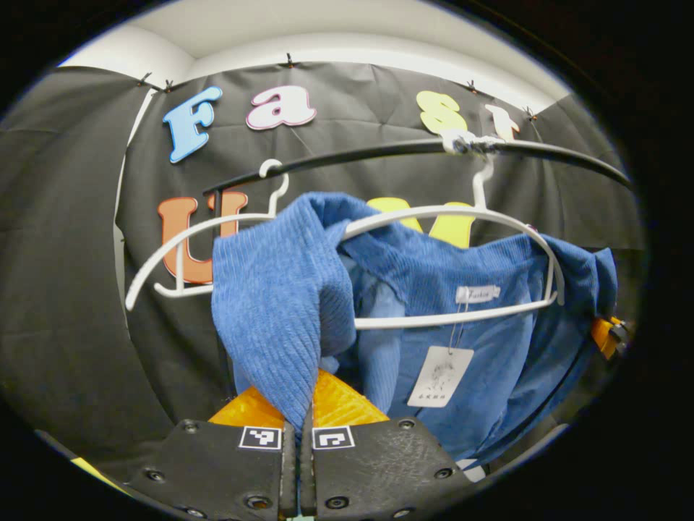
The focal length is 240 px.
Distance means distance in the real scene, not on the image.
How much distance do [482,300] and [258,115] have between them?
0.757 metres

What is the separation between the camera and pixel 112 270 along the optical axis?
16.63 inches

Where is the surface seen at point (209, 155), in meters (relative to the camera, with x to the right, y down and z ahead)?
(-0.394, -0.370, 0.536)

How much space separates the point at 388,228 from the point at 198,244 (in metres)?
0.575

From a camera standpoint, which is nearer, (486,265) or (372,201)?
(486,265)

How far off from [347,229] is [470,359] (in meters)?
0.189

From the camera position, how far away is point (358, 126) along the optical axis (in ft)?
1.914

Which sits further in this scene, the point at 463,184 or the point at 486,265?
the point at 463,184

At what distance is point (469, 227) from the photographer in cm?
60.5

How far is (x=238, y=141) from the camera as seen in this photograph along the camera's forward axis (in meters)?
0.545

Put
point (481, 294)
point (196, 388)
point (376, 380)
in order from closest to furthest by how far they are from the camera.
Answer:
point (376, 380) < point (481, 294) < point (196, 388)

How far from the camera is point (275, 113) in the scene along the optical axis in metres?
0.554

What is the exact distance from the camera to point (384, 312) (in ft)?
0.530

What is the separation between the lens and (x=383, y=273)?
16.6 cm

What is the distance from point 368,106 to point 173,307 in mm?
948

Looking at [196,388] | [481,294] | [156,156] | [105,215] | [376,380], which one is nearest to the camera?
[376,380]

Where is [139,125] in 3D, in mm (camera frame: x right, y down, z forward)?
(-734, -612, 450)

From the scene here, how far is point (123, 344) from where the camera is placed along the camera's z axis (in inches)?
16.99

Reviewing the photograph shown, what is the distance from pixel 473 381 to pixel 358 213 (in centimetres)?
23.2

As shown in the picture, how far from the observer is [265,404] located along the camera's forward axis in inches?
3.21

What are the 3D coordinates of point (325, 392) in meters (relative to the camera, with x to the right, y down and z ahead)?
(-0.007, 0.073, 0.096)

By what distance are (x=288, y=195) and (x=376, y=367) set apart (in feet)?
1.758
